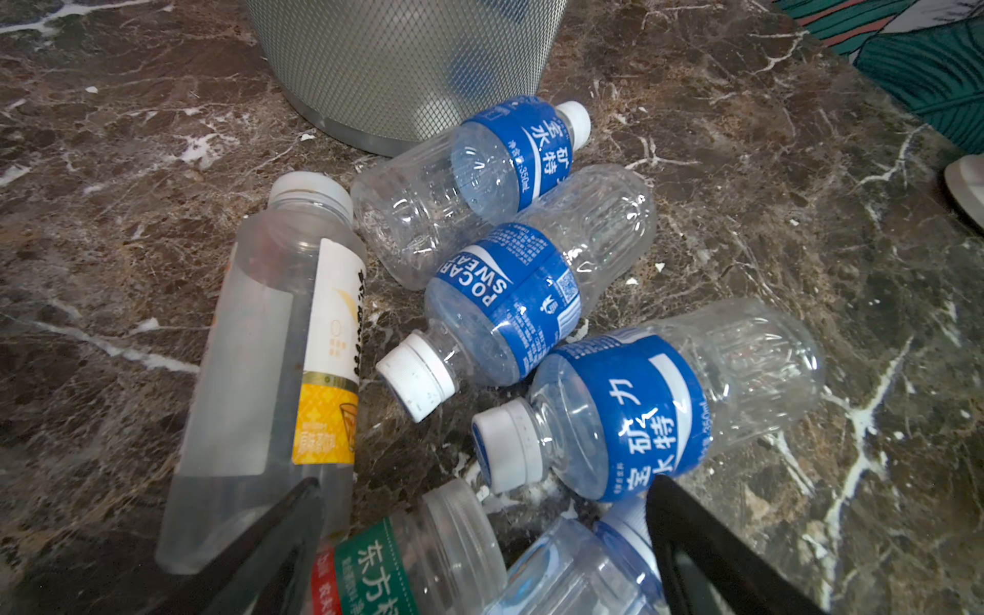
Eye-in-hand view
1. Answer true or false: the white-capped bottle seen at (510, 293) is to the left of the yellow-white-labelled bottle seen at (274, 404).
false
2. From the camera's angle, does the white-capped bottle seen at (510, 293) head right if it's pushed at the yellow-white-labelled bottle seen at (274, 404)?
no
